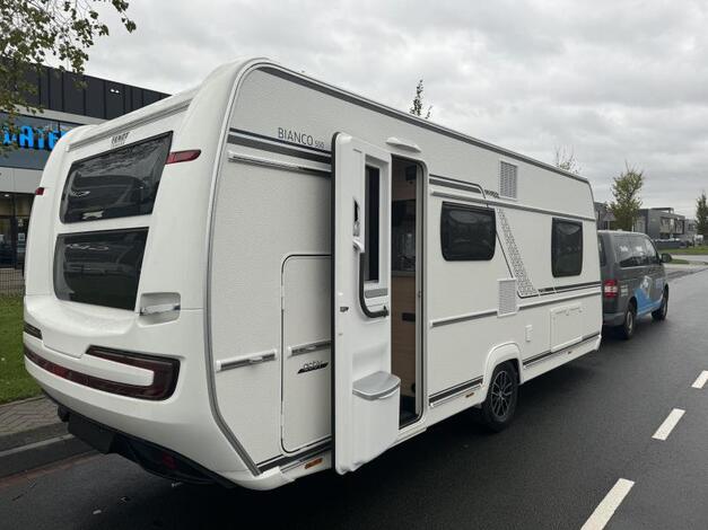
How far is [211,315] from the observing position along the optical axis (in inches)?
94.5

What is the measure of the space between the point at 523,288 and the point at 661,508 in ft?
6.99

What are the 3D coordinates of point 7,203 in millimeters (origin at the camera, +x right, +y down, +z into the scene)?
(-11642, -2067, 17672)

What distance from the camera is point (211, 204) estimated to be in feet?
7.88

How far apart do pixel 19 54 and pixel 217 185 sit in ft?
15.2

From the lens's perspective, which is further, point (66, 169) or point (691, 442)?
point (691, 442)

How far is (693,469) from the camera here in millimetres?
4074

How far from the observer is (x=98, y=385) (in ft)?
8.85

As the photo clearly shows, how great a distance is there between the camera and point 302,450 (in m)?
2.88

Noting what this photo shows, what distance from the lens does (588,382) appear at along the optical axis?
6617 millimetres

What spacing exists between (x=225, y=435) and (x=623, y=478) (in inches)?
122

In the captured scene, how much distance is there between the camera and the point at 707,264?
3216 centimetres

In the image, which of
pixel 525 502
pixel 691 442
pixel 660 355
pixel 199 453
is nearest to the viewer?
pixel 199 453

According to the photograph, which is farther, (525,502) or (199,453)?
(525,502)

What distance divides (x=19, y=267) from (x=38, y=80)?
20.2 ft

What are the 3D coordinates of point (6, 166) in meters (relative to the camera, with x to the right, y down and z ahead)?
(-11.11, -3.16, 16.81)

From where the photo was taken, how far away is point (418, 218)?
3.80 metres

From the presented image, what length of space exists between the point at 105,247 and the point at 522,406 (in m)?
4.46

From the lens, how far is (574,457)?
4.30m

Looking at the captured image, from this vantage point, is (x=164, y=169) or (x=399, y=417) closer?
(x=164, y=169)

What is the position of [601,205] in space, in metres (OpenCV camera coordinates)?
(15.74, -3.77, 33.50)

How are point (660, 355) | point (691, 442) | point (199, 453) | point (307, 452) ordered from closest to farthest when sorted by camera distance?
point (199, 453) < point (307, 452) < point (691, 442) < point (660, 355)

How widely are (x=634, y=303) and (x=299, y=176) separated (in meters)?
8.66
